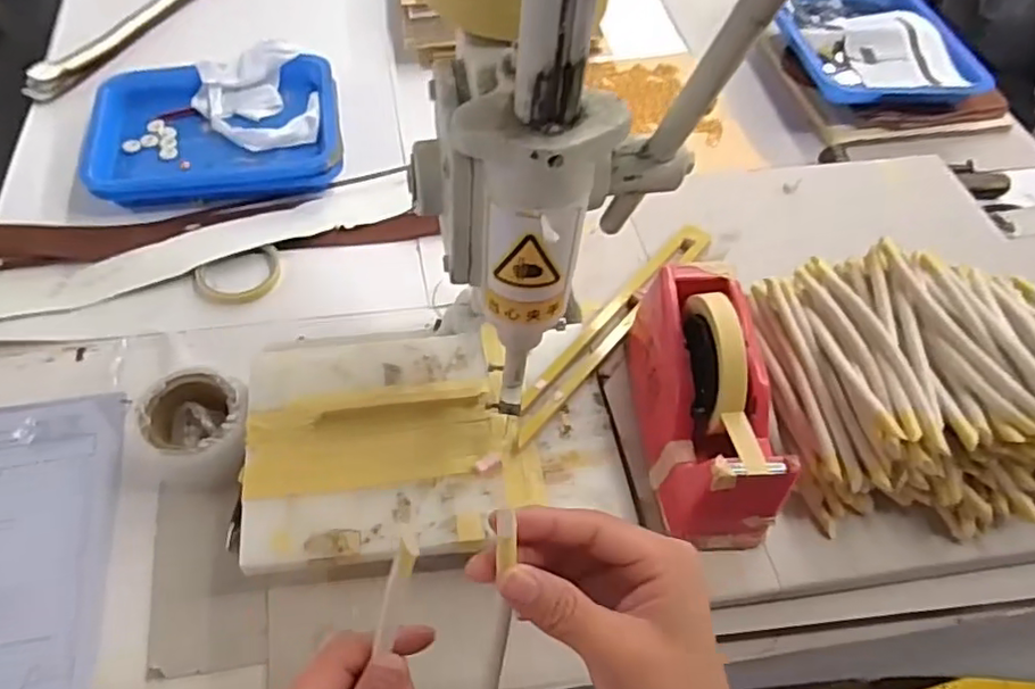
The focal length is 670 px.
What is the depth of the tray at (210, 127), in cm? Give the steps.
Opposite edges: (79, 151), (339, 114)
Physical span ≈ 31.4 cm
Apparent span = √((339 − 79)² + (151 − 114)²) = 263 px
Distance from the camera = focal length × physical span ÷ apparent span = 670 × 31.4 ÷ 263 = 80.0 cm
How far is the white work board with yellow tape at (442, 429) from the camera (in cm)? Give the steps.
Opposite edges: (243, 572), (623, 325)
Physical span ≈ 37.3 cm
Apparent span = √((623 − 243)² + (572 − 325)²) = 453 px
Distance from the camera = focal length × physical span ÷ apparent span = 670 × 37.3 ÷ 453 = 55.2 cm
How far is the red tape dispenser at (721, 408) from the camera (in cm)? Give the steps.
Opposite edges: (663, 268), (747, 549)
Physical span ≈ 22.0 cm
Apparent span = √((747 − 663)² + (549 − 268)²) = 293 px
Distance from the camera = focal length × physical span ÷ apparent span = 670 × 22.0 ÷ 293 = 50.3 cm
